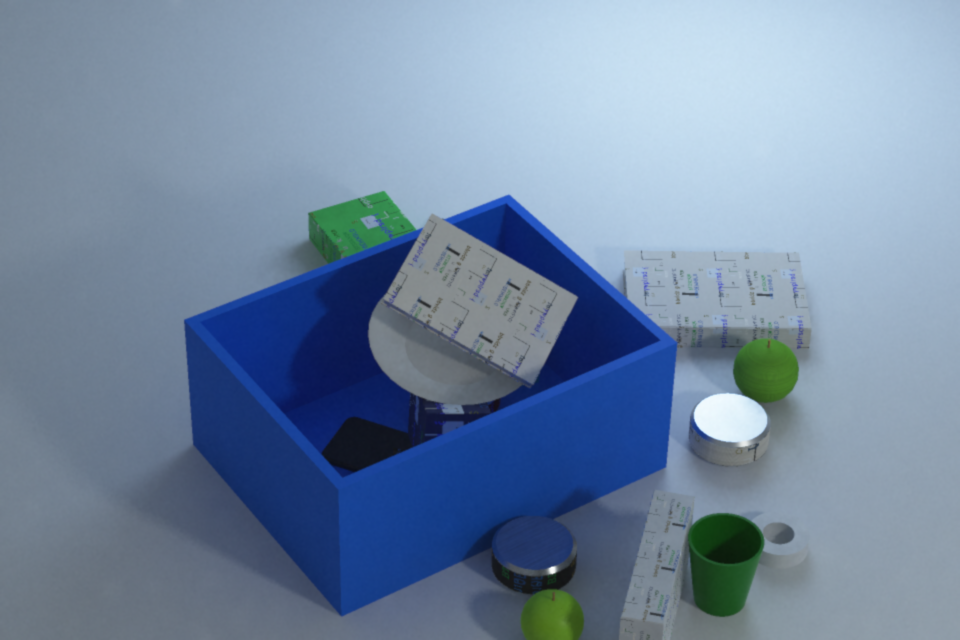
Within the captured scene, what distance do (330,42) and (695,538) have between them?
3.498 feet

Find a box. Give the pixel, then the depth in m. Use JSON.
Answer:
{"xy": [658, 569], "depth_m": 2.366}

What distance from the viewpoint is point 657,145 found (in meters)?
3.07

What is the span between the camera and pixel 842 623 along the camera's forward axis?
96.27 inches

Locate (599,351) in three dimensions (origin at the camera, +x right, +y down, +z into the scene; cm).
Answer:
(12.6, 3.3, 262.7)

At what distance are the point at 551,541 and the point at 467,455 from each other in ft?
0.45

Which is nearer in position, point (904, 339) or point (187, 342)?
point (187, 342)

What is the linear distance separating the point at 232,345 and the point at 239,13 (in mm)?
845

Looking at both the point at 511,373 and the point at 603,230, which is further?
the point at 603,230

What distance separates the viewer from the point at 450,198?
2979 millimetres

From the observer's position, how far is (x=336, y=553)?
2.39 meters

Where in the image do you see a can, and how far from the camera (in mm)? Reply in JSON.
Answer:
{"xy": [533, 554], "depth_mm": 2462}

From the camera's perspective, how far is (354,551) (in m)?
2.40

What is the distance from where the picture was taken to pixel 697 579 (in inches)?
95.59

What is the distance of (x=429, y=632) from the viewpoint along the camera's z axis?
242.6 cm

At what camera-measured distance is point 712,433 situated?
8.553 ft

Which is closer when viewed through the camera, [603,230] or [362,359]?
[362,359]

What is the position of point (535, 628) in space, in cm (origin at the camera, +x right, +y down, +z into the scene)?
(5.3, 29.5, 237.6)

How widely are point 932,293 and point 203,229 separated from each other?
850 mm
